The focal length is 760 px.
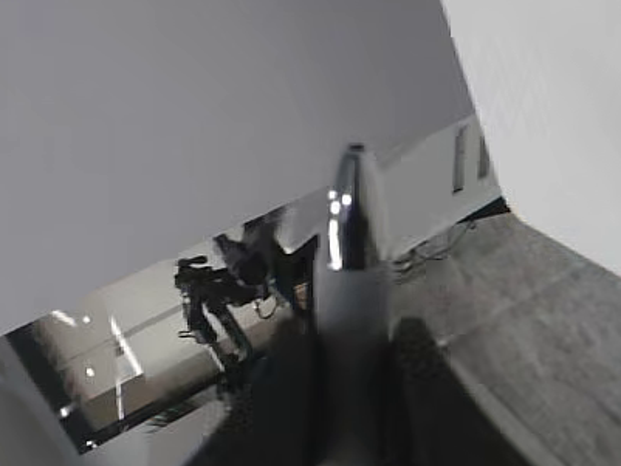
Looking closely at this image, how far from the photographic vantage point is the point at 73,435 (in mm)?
5246

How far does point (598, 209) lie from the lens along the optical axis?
1.795ft

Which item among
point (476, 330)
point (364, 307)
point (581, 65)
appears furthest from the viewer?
point (476, 330)

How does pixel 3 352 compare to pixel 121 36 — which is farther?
pixel 3 352

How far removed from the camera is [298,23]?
111.3 centimetres

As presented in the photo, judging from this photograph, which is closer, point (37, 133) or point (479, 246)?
point (37, 133)

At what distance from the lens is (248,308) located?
2.219 metres

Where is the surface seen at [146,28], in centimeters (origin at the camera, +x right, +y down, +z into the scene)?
(-23.0, -28.7, 106.6)

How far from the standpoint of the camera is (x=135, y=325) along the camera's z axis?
5.315 metres

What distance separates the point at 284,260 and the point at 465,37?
111.0 cm

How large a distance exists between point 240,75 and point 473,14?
0.569 metres

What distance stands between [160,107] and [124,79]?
0.199 ft

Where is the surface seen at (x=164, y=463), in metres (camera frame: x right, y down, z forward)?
(-0.875, 1.390, 4.793)

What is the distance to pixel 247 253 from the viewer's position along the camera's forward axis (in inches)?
59.83

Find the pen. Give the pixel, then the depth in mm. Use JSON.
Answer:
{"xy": [350, 288], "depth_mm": 104}

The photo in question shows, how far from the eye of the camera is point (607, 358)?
101.76 inches

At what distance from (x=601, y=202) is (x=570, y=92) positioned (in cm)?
8.5

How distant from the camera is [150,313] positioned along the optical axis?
17.442 ft
